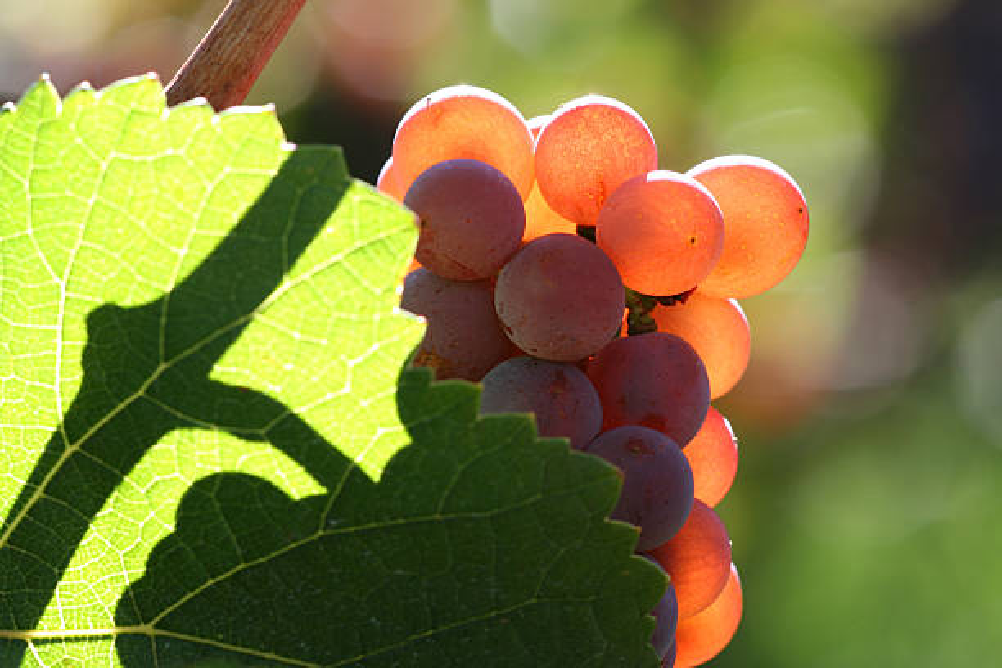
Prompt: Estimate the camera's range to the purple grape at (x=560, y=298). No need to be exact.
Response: 14 cm

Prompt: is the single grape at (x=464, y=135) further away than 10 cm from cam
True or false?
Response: True

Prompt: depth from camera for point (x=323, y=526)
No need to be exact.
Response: 13 cm

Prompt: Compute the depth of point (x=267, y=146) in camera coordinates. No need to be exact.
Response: 12 cm

